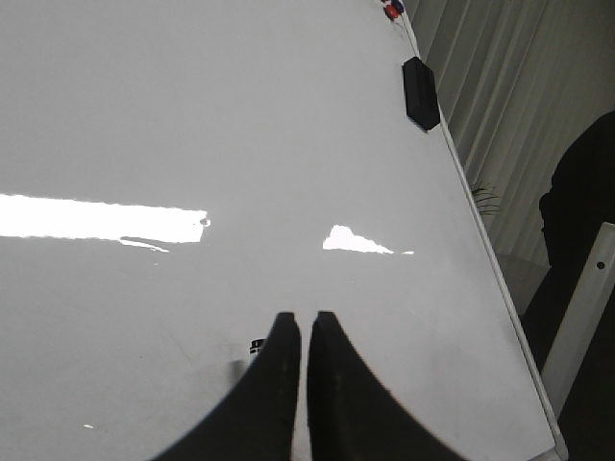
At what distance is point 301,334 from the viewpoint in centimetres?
9.8

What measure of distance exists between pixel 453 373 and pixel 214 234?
320mm

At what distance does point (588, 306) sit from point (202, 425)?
2.182ft

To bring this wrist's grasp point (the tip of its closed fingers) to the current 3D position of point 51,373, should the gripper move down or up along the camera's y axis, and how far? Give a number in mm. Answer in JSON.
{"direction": "down", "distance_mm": 55}

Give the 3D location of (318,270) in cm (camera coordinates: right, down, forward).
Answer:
(0.9, 5.5, 43.7)

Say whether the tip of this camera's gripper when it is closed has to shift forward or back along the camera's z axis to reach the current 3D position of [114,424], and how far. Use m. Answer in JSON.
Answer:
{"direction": "forward", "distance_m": 0.155}

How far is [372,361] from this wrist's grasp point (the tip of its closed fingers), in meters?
0.347

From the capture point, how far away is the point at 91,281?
0.293 metres

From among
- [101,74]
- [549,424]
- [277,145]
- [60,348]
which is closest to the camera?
[60,348]

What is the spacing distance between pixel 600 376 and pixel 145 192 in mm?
623

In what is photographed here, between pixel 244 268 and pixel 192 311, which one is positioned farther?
pixel 244 268

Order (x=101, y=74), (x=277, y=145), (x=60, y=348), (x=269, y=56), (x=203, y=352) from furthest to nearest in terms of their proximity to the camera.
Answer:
(x=269, y=56), (x=277, y=145), (x=101, y=74), (x=203, y=352), (x=60, y=348)

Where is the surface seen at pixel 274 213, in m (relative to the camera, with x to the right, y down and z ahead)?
(-0.031, 0.002, 0.425)

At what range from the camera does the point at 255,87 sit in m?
0.477

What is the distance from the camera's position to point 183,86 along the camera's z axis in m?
0.406

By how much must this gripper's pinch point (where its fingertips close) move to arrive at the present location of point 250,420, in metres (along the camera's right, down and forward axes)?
(-0.008, -0.002, -0.046)

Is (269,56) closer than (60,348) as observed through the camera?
No

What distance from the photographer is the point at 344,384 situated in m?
0.081

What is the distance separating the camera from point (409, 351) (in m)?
0.486

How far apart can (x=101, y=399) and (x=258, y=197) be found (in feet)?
0.664

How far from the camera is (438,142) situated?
28.81 inches

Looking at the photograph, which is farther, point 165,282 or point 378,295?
point 378,295

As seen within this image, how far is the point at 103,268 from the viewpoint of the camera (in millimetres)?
300

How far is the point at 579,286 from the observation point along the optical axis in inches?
24.54

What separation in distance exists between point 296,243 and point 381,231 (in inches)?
5.44

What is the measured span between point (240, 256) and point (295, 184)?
0.111 meters

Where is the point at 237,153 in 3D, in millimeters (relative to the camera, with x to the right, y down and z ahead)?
(-63, -52, 423)
